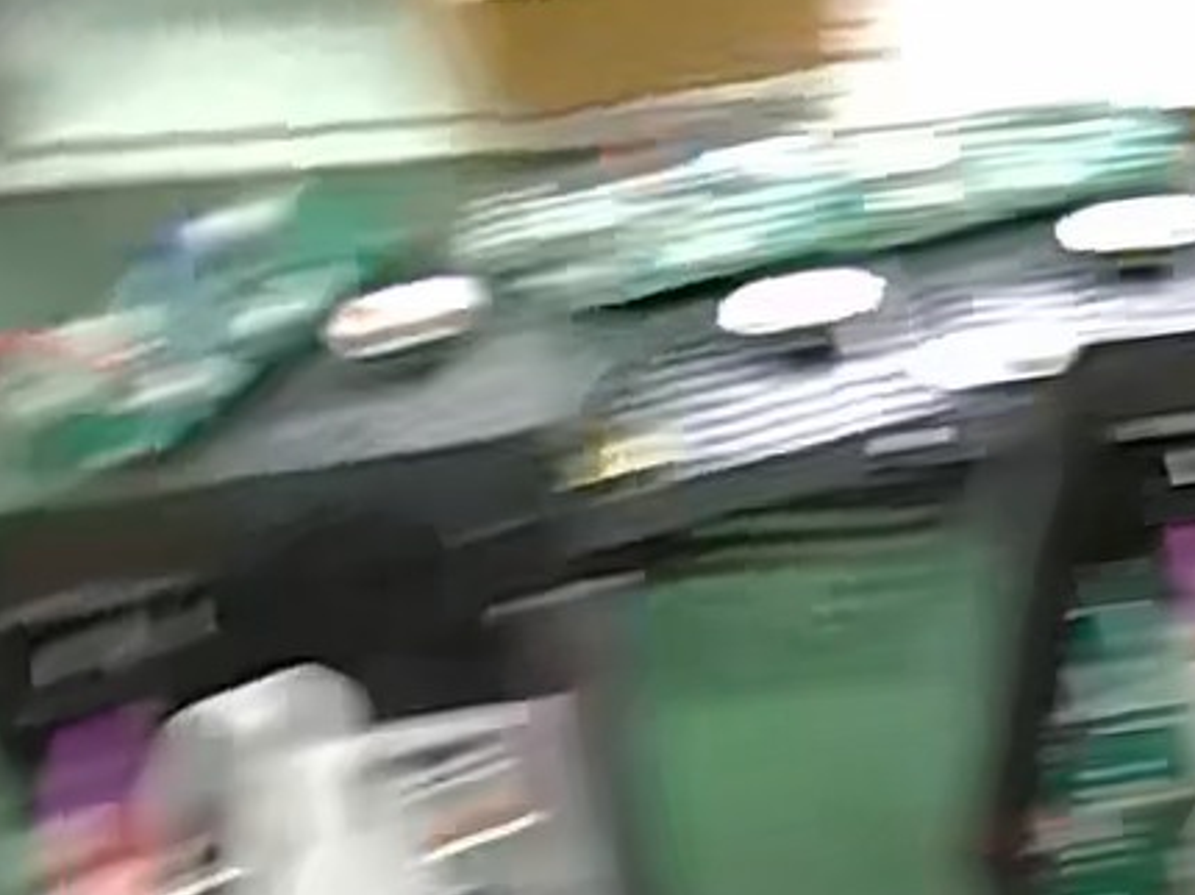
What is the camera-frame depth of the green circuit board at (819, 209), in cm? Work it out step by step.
Edges: (478, 264), (1178, 126)
Actual size across the line of sight ≈ 22.7 cm
Size in pixels = sqrt((1178 - 478)^2 + (264 - 126)^2) = 713 px
Focal length ≈ 1960 px
Distance = focal length * actual size / size in pixels = 1960 * 22.7 / 713 = 62.4 cm
